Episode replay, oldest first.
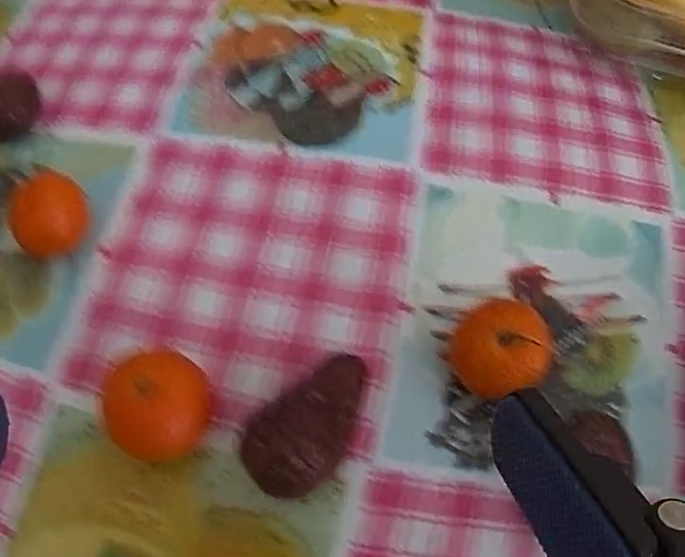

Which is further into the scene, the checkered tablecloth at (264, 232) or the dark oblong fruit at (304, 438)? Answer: The checkered tablecloth
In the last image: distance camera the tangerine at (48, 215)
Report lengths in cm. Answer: 20.9 centimetres
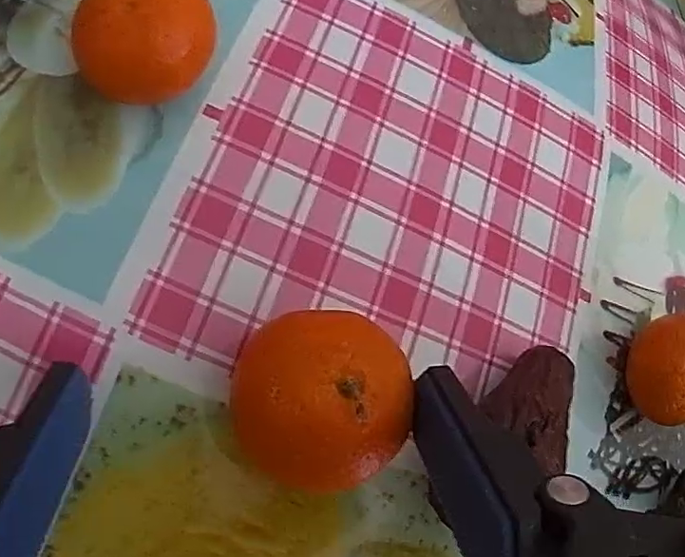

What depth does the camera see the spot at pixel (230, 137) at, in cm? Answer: 14.5 centimetres
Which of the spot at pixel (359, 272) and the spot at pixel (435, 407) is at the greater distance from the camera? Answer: The spot at pixel (359, 272)
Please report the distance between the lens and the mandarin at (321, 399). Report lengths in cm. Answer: 10.6 centimetres
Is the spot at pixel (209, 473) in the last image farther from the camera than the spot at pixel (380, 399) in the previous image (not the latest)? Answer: No
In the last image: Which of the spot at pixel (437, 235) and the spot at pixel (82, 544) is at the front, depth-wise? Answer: The spot at pixel (82, 544)
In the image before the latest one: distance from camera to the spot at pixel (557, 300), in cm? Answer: 22.6 centimetres
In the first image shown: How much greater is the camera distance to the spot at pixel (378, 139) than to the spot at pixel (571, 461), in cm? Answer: 16.7 centimetres
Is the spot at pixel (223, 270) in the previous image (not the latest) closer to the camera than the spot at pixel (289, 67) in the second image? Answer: No
